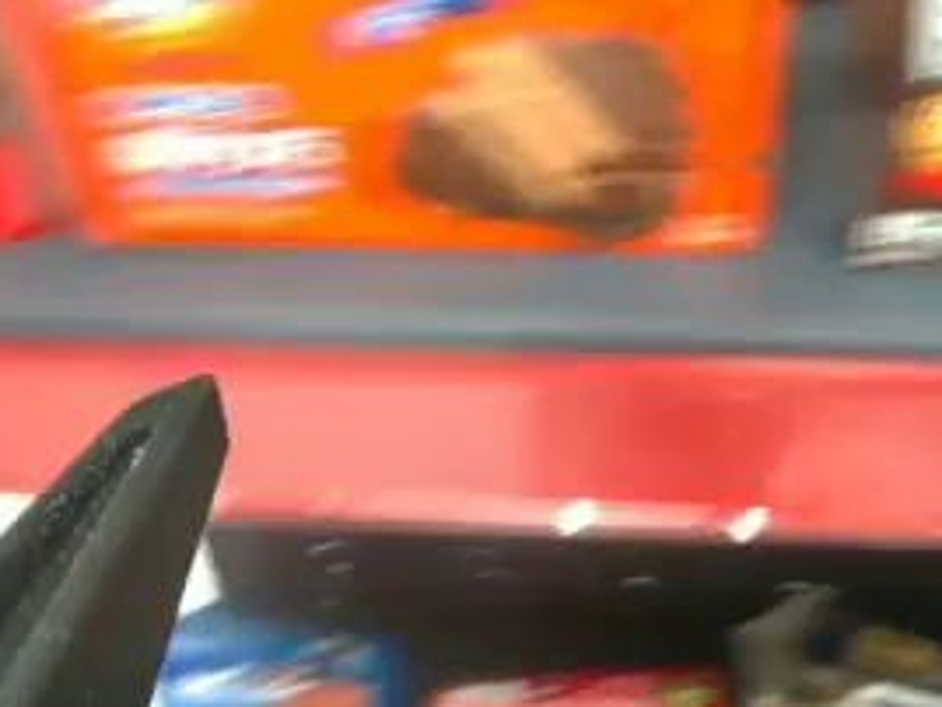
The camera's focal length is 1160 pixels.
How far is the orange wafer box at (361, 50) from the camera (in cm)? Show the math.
True size: about 18.0 cm
Opposite edges: (29, 50), (779, 50)
Size in pixels = 779 - 29 = 750 px
Distance from the camera = focal length * true size / size in pixels = 1160 * 18.0 / 750 = 27.8 cm
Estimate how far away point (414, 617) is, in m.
0.617
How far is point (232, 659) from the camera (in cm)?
57.7
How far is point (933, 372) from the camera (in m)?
0.268
